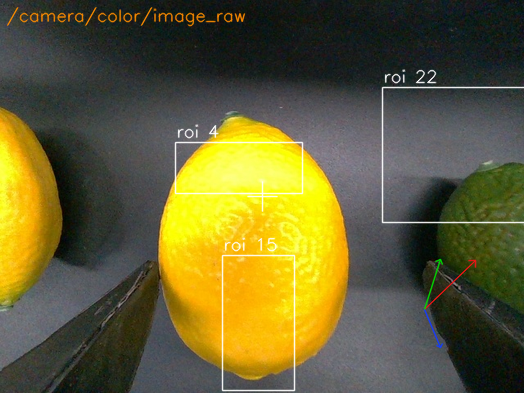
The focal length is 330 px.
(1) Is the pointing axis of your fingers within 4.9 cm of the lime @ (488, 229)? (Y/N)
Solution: N
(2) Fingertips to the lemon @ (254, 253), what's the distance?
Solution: The Euclidean distance from the gripper fingertips to the lemon @ (254, 253) is 2.0 cm.
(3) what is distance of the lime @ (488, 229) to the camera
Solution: From the lens, the lime @ (488, 229) is about 10.9 cm away.
